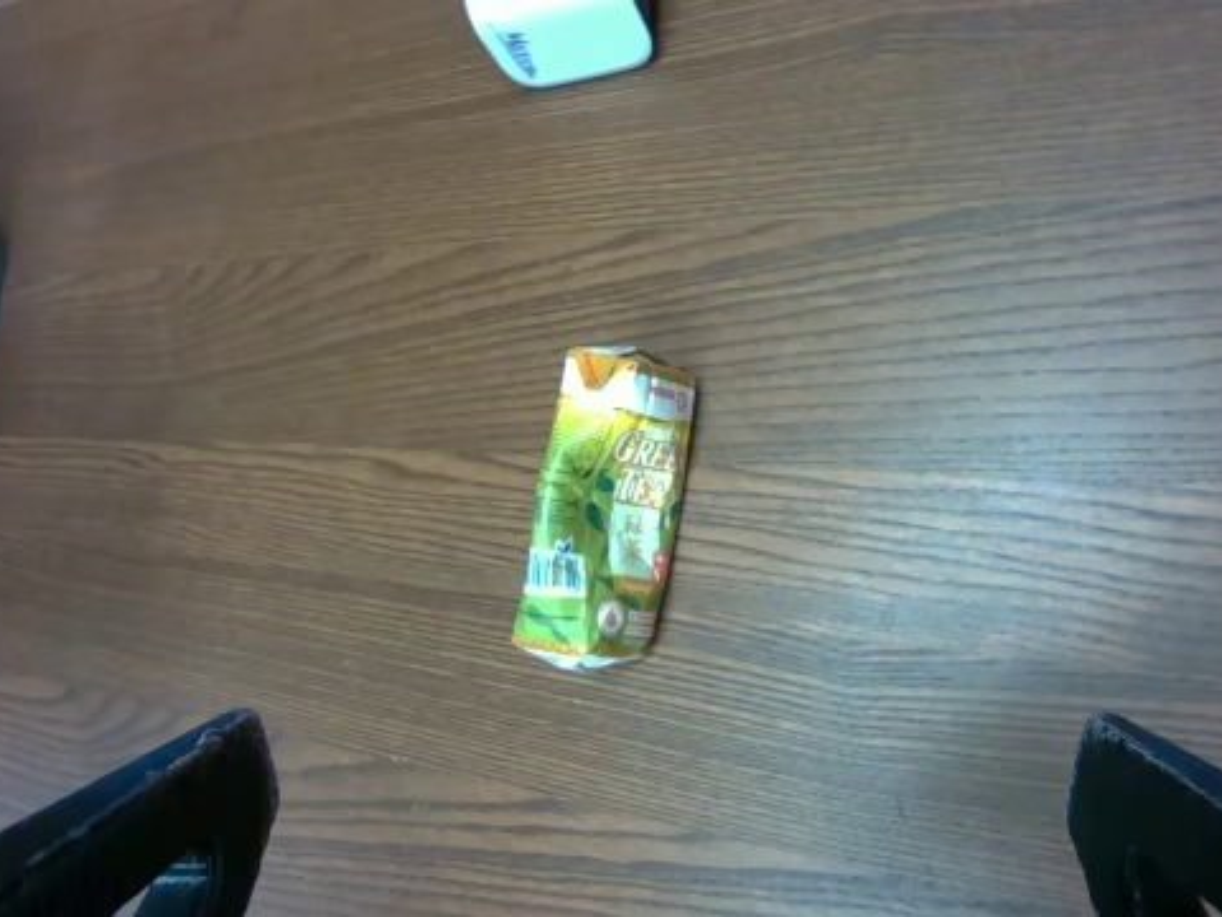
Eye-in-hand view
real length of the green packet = 5.2 inches.
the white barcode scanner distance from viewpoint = 16.8 inches.
